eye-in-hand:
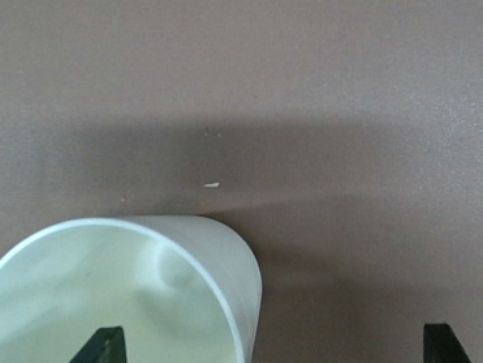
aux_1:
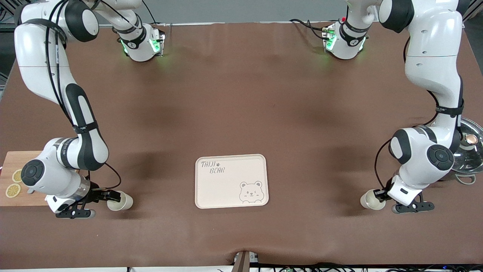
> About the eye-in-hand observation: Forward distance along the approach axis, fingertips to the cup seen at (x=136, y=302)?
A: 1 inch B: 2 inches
B
